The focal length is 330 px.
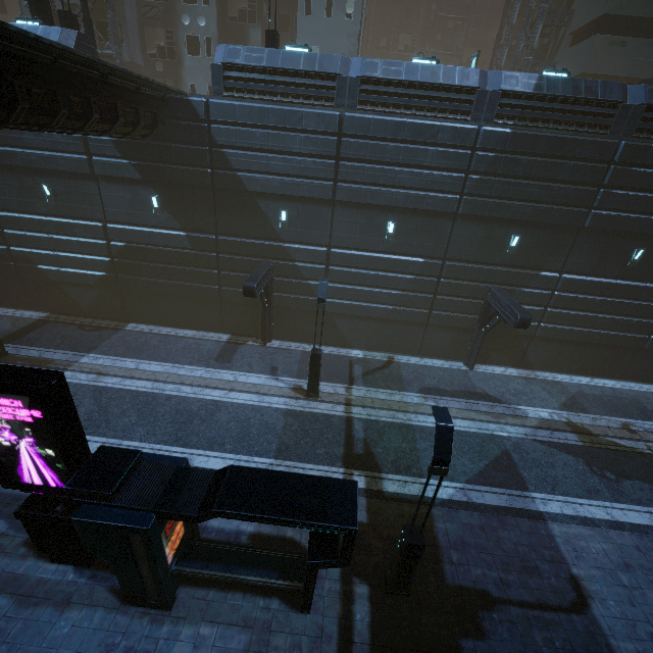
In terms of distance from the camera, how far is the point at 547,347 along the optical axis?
61.9 ft

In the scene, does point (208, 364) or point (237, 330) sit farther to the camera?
point (237, 330)

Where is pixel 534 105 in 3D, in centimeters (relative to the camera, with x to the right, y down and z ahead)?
(887, -944, 1395)

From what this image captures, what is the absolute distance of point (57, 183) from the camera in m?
16.7

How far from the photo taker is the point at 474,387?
17.5m

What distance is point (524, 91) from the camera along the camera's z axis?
1381 centimetres

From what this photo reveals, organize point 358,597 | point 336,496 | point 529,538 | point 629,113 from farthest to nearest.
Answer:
point 629,113, point 529,538, point 358,597, point 336,496

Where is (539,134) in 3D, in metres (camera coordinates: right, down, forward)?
(9.15, -8.27, 14.04)

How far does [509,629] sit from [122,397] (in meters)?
15.6

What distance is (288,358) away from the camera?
18250 mm

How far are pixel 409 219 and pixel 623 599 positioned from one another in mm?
15366

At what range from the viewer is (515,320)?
567 inches

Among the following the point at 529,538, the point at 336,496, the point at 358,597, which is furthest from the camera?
the point at 529,538

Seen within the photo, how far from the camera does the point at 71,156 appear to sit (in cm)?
1588

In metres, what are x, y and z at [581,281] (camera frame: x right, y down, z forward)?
(13.07, -2.33, 16.77)

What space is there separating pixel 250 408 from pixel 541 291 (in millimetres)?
15921

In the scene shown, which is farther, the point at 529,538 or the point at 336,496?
the point at 529,538

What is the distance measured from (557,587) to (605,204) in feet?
51.2

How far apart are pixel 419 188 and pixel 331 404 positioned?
36.1ft

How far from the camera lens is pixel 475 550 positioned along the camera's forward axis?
1000cm

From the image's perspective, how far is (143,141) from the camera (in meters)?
15.4

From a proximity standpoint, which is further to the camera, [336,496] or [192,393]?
[192,393]

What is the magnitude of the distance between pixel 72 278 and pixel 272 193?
1294 cm
